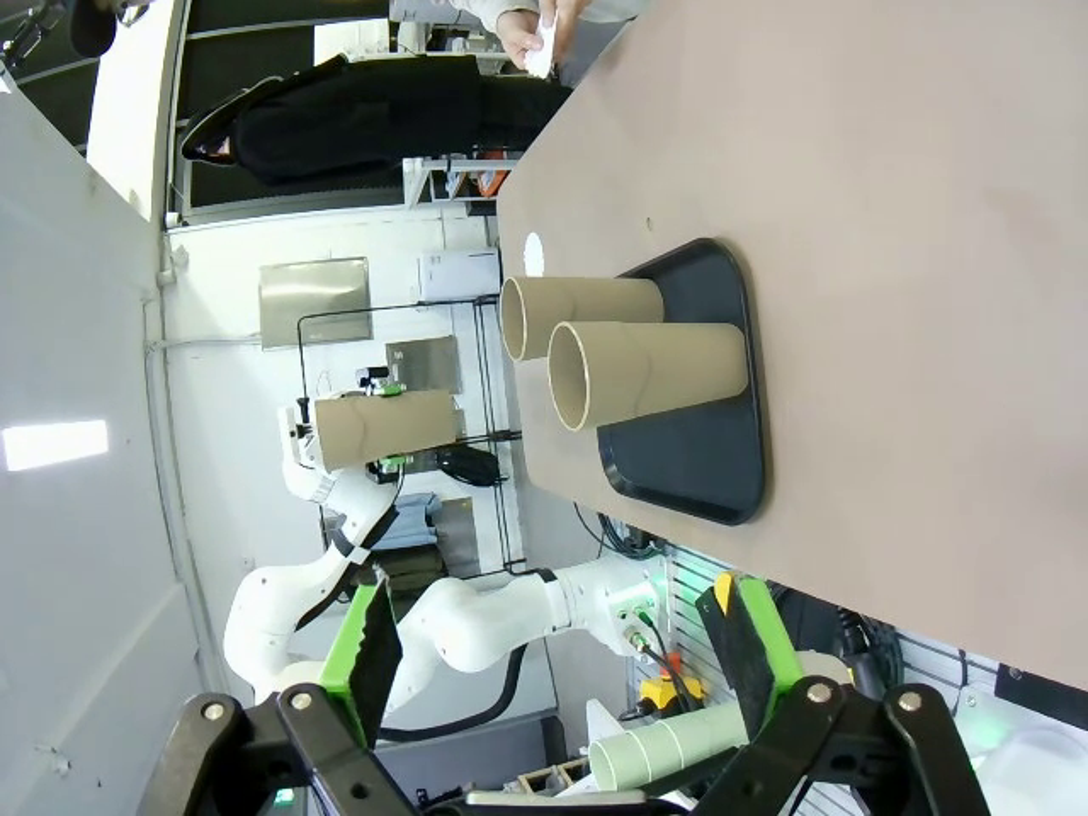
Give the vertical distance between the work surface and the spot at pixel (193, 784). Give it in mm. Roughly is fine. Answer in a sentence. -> Its height is 368 millimeters.
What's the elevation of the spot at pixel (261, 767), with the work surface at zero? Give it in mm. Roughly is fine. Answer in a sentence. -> It's 359 millimeters up.
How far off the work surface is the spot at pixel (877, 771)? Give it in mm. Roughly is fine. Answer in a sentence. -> It's 253 millimeters up.
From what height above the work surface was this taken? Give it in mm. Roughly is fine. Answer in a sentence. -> The camera is at 327 millimeters.
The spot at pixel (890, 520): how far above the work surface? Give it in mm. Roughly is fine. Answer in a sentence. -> It's 0 millimeters up.
